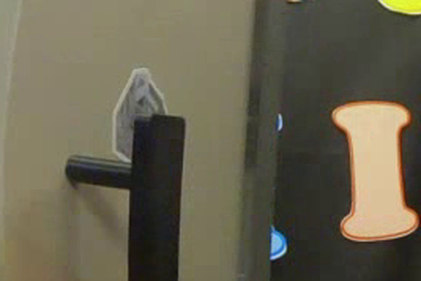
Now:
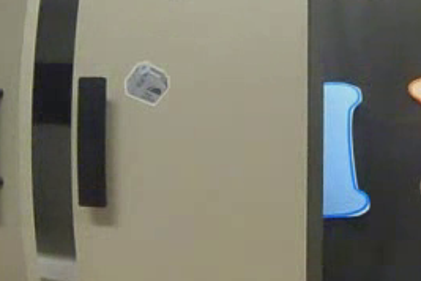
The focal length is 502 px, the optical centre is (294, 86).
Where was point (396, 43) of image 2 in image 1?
[321, 63]
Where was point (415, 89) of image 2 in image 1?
[340, 116]
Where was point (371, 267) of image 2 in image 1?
out of view
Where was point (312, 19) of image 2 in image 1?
[267, 38]
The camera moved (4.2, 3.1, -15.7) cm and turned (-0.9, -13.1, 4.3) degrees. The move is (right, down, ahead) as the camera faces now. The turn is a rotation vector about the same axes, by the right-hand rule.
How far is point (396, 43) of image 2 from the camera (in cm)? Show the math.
In image 1: (321, 63)
Lens distortion: too large to triangulate
Estimated depth ~ 112.0 cm
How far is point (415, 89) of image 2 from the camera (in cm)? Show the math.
In image 1: (340, 116)
Lens distortion: too large to triangulate
Estimated depth ~ 109.7 cm
